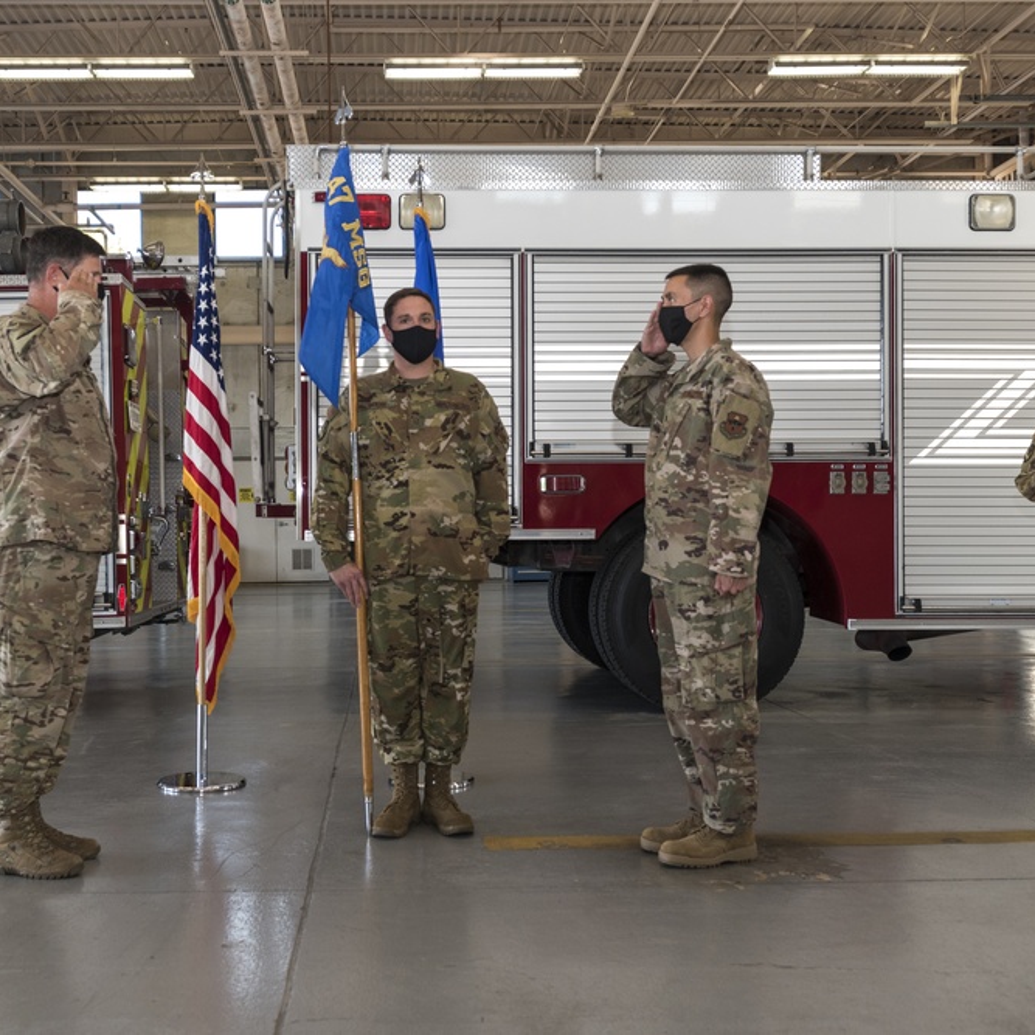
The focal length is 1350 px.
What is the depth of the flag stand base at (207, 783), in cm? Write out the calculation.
Edges: (157, 782), (246, 784)
Real span ≈ 37.4 cm
Span in the image = √((246 - 157)² + (784 - 782)²) = 89 px
Depth = focal length × real span / span in the image = 1350 × 37.4 / 89 = 567.3 cm
